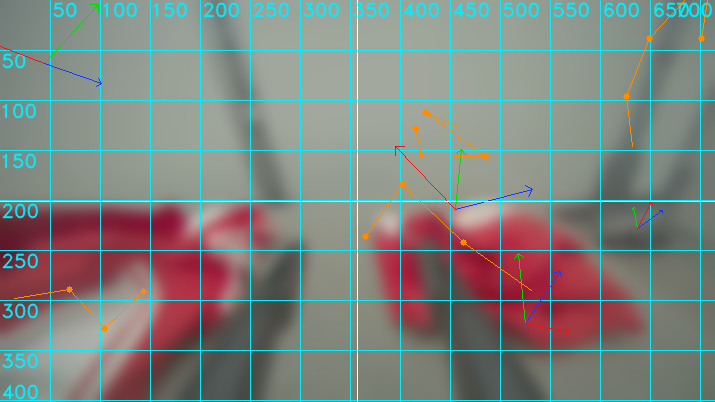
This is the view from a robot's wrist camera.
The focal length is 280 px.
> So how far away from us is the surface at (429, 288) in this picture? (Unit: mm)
87mm
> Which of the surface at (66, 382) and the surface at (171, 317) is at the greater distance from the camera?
The surface at (171, 317)
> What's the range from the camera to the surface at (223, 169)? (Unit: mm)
673mm
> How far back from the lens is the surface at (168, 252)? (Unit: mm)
220mm
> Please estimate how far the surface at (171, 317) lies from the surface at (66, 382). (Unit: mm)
61mm
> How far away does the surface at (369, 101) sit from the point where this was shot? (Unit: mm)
639mm
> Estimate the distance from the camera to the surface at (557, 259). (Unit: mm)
204mm
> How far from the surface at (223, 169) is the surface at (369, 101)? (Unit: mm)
389mm
